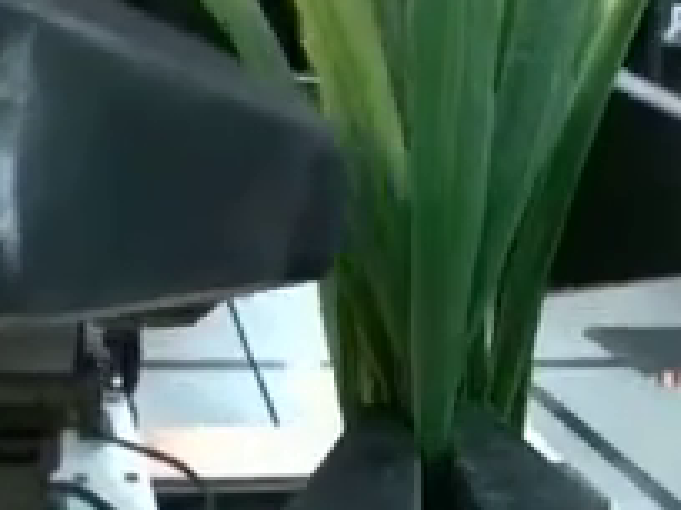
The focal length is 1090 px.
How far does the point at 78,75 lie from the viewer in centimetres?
10.6

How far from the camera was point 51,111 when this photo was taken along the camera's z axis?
0.359 feet

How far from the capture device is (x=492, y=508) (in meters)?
0.082

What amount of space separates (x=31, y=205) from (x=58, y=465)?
51.2cm

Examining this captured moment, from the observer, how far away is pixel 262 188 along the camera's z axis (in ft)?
0.313

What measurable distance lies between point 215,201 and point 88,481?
577mm

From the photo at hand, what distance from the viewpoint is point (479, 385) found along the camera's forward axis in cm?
10.2

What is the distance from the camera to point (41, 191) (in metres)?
0.111

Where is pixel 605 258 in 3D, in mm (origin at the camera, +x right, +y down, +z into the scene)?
(34, 0, 140)

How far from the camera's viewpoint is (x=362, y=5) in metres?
0.102

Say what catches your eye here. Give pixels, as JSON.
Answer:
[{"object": "pink-red blossom spray", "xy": [459, 65]}]

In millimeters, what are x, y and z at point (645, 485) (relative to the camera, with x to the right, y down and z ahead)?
(808, 611, 2853)

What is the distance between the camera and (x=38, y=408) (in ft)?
1.897
